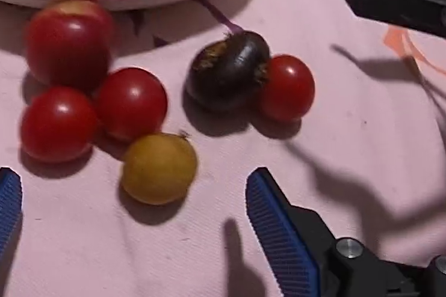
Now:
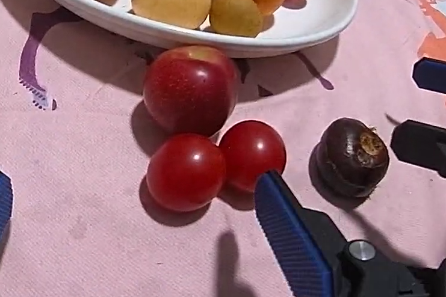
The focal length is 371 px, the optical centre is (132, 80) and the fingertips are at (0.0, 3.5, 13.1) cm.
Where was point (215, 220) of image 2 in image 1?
[96, 172]
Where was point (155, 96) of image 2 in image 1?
[32, 55]
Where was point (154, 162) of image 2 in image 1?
[22, 117]
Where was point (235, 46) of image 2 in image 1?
out of view
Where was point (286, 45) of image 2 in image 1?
out of view
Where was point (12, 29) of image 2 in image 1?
out of view
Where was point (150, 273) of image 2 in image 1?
[32, 230]
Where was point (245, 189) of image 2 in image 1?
[123, 138]
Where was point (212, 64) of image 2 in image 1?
[86, 16]
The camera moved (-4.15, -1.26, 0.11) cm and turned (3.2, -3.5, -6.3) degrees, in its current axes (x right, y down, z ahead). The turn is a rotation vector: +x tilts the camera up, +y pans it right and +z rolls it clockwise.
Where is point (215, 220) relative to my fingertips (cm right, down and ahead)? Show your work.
Match in image 1: (96, 172)
Lens distortion: large, but it mostly cancels out here
Corrected for the turn = (96, 172) rotated by (-3.2, 3.5, 6.3) degrees = (107, 190)
Parallax in x = 107 − 215 = -108 px
Pixels from centre = 107 − 132 = -25 px
Depth = (focal length × move right − pixels from centre × move ahead) / parallax = (371 × (-4.15) − (-25) × 0.11) / (-108) = (-1539.65 − (-2.75)) / (-108) = -1536.9 / (-108) = 14.2 cm
Right of the camera ≈ 3.4 cm
Down from the camera ≈ 5.8 cm
Offset = (right, down, depth) − fingertips = (3.4, 5.8, 14.2) − (0.0, 3.5, 13.1) = (3.4, 2.3, 1.1) cm
Would closing now pinch that exact spot? no
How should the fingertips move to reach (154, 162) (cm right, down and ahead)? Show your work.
Match in image 1: (22, 117)
Lens distortion: small
Corrected for the turn = (22, 117) rotated by (-3.2, 3.5, 6.3) degrees = (41, 126)
Parallax in x = 41 − 154 = -113 px
Pixels from centre = 41 − 132 = -91 px
Depth = (focal length × move right − pixels from centre × move ahead) / parallax = (371 × (-4.15) − (-91) × 0.11) / (-113) = (-1539.65 − (-10.01)) / (-113) = -1529.64 / (-113) = 13.5 cm
Right of the camera = (x − centre x) × depth / focal length = (154 − 132) × 13.5 / 371 = 0.8 cm
Down from the camera = (y − centre y) × depth / focal length = (162 − 80) × 13.5 / 371 = 3.0 cm
Offset = (right, down, depth) − fingertips = (0.8, 3.0, 13.5) − (0.0, 3.5, 13.1) = (0.8, -0.5, 0.4) cm
Would closing now pinch that exact spot? maybe
